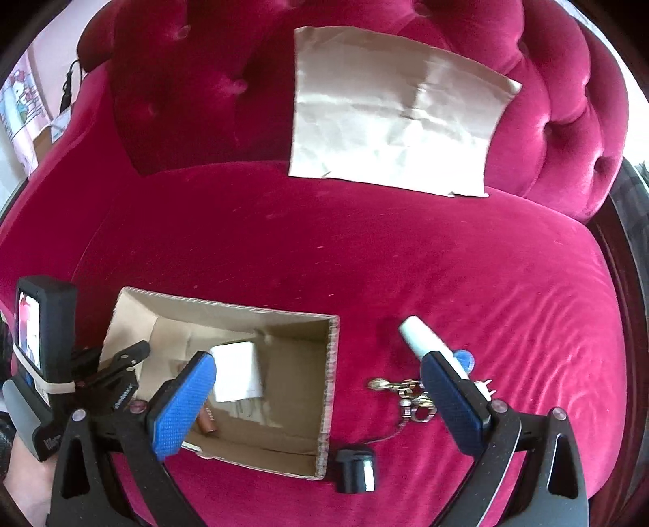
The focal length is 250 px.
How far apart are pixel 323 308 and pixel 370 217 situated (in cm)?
13.1

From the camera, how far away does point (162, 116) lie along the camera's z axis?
0.310 m

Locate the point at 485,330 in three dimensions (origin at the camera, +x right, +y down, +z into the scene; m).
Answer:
(0.181, 0.055, 0.226)

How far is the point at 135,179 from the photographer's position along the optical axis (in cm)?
40.9

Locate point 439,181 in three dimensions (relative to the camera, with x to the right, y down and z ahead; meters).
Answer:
(0.176, -0.148, 0.320)

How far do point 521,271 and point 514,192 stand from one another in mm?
196

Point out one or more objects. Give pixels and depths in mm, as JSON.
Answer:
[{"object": "brown lipstick tube", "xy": [206, 423], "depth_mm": 183}, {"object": "white tube", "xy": [422, 341], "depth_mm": 210}, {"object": "metal keychain", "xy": [405, 395], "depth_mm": 203}, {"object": "red velvet sofa seat", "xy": [365, 251], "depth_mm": 274}, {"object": "open cardboard box", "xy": [330, 365], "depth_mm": 156}, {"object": "white plug charger", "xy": [237, 371], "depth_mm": 192}]

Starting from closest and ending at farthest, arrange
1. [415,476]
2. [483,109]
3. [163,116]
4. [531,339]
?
[415,476], [531,339], [483,109], [163,116]

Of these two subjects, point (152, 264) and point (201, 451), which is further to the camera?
point (152, 264)

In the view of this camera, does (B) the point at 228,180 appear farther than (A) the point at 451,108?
Yes

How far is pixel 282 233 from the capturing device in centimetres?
28.9

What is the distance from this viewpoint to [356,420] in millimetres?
197

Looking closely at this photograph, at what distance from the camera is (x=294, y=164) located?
332 millimetres

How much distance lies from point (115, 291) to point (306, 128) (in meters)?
0.353

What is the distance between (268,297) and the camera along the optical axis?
0.252 meters

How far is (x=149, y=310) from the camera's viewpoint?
22.6cm

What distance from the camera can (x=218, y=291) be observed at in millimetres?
256

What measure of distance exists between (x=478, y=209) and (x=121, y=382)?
1.510ft
